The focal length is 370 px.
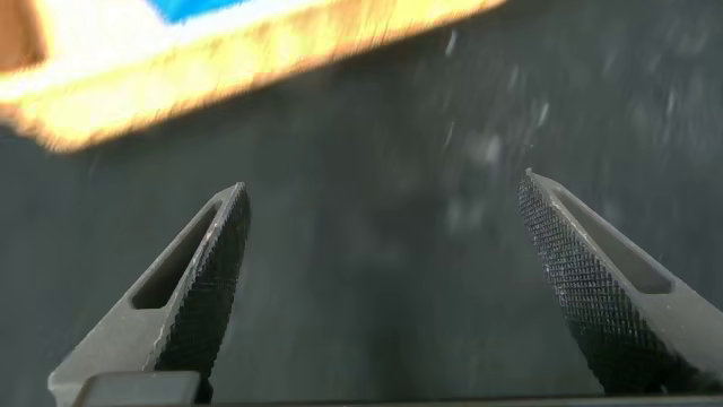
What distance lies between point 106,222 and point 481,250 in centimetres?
26.3

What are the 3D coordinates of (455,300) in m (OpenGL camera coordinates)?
(0.068, -0.066, -0.244)

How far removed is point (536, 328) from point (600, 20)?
254 mm

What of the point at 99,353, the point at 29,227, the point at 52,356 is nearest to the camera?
the point at 99,353

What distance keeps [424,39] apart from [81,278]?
0.30m

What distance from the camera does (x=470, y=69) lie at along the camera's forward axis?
28.5 centimetres

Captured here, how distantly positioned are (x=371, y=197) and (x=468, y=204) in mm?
69

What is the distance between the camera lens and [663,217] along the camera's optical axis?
261mm

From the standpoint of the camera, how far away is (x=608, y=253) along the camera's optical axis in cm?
8.6

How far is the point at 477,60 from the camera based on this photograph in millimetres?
287

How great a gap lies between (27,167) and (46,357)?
135 mm

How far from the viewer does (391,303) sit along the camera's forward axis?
24.3 cm

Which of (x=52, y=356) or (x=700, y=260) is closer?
(x=52, y=356)

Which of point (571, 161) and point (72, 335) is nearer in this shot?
point (72, 335)

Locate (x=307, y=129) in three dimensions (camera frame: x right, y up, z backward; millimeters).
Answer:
(-34, 54, -271)

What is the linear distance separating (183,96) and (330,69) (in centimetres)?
11.1

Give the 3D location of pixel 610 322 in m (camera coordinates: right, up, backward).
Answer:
(0.056, -0.026, -0.079)

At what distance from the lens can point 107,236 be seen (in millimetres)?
252

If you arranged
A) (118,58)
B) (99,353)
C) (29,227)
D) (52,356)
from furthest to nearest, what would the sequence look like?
(29,227) > (52,356) > (118,58) > (99,353)

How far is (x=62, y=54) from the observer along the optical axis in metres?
0.27

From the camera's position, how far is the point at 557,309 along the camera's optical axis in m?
0.24

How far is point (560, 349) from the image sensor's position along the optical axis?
9.38 inches

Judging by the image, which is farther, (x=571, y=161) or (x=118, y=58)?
(x=571, y=161)
